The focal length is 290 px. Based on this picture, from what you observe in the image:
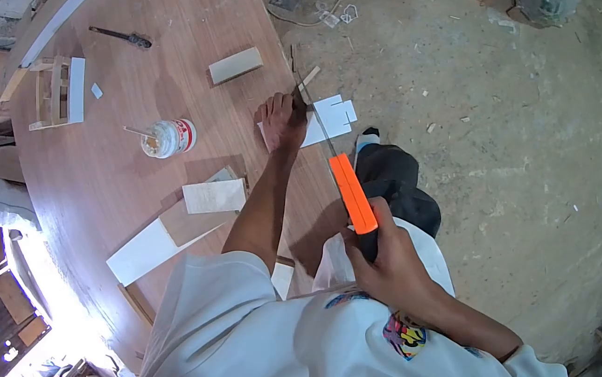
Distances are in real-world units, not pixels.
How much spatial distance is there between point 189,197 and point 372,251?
0.479 metres

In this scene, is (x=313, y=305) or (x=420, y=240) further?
(x=420, y=240)

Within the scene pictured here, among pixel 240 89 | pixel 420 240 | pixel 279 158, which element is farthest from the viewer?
pixel 240 89

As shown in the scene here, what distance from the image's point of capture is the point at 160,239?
0.708m

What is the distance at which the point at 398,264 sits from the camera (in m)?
0.265

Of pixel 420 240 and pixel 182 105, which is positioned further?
pixel 182 105

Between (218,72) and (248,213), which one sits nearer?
(248,213)

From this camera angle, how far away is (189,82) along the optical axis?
2.023ft

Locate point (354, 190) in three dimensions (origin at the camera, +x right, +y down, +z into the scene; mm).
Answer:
(56, 2, 299)

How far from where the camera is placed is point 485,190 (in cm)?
131.5

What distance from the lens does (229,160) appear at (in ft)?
2.141

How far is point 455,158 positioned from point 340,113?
1.006 metres

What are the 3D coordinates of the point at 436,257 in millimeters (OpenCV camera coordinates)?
(259, 135, 499)

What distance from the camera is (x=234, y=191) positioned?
0.605 meters

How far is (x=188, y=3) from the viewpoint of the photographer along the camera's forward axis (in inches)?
22.32

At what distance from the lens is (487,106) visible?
1205 millimetres

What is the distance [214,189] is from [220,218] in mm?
75

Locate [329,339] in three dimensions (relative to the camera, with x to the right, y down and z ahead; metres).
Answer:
(0.023, 0.131, 0.224)

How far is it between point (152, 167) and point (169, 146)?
18.9 centimetres

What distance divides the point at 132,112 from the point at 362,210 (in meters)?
0.680

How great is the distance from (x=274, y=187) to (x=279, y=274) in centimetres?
31.3

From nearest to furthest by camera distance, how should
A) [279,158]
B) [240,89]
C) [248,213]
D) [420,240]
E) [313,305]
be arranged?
[313,305]
[248,213]
[420,240]
[279,158]
[240,89]

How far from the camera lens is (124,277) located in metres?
0.788
